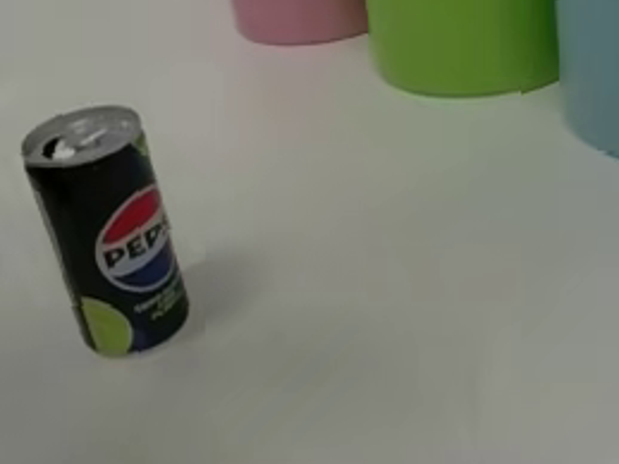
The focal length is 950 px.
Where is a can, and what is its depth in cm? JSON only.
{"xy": [96, 187], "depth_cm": 38.5}
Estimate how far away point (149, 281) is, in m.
0.42
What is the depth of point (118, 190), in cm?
39.1
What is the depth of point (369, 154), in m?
0.57
